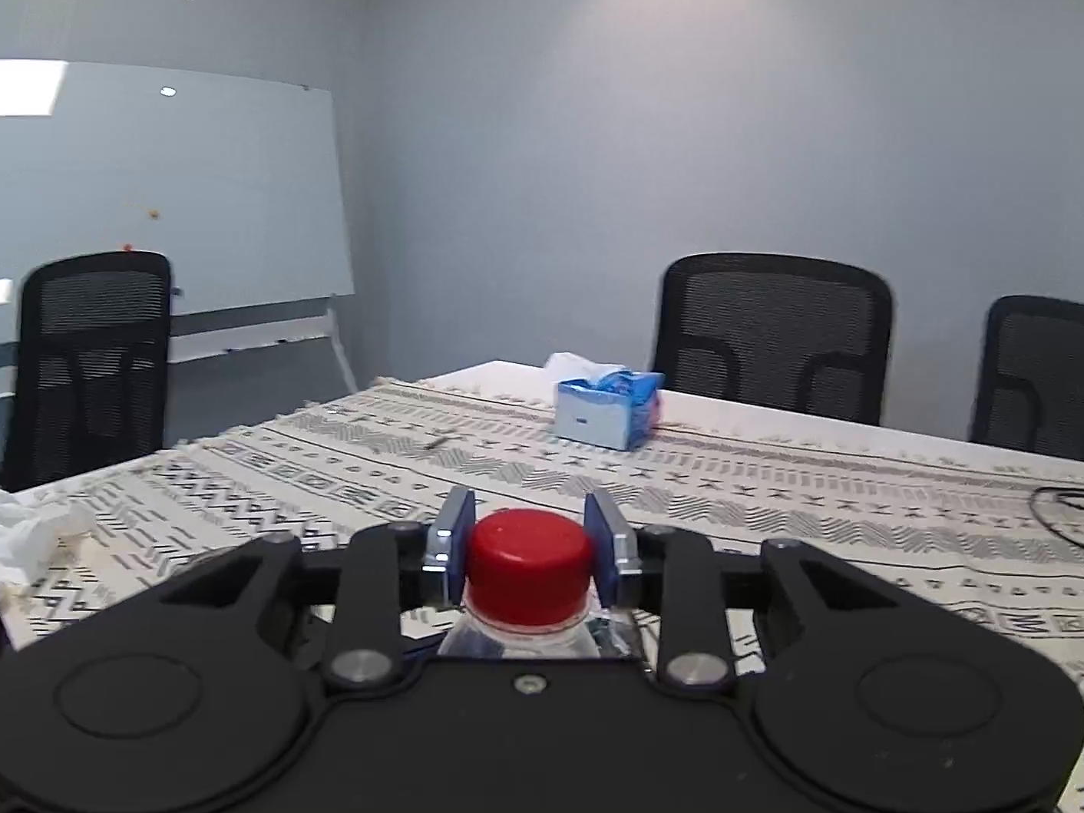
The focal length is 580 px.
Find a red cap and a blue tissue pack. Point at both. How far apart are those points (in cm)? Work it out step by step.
Red cap: pixel (527, 566), depth ≈ 10.4 cm
Blue tissue pack: pixel (613, 413), depth ≈ 69.9 cm
Difference in the image plane ≈ 10.7 cm
Depth difference = 69.9 − 10.4 = 59.5 cm
Total distance = √(difference in the image plane² + depth difference²) = √(10.7² + 59.5²) = 60.5 cm
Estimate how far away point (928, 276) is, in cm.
136.5
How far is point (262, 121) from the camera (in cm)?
199.0
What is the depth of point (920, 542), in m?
0.442
